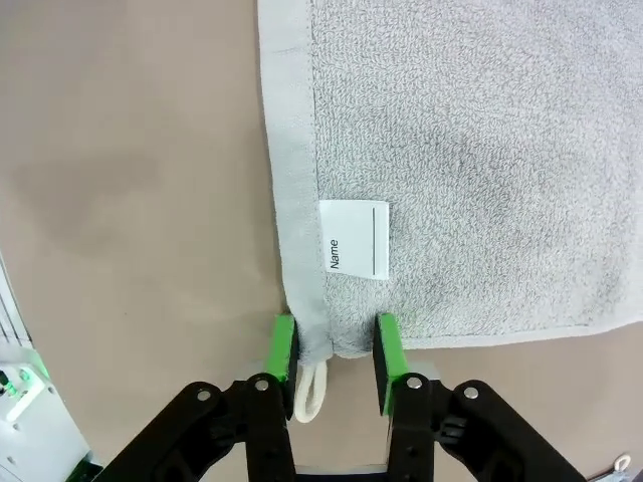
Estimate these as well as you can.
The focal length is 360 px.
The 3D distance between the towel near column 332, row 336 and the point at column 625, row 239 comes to 160 mm.
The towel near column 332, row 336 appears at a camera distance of 161 mm.
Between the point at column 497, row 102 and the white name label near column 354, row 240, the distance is 80 mm.
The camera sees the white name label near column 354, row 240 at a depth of 145 mm.
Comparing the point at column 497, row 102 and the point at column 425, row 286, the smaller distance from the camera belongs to the point at column 497, row 102.
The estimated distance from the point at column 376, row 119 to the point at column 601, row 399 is 245 mm.
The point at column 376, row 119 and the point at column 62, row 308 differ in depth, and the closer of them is the point at column 376, row 119.
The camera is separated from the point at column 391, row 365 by 119 mm.
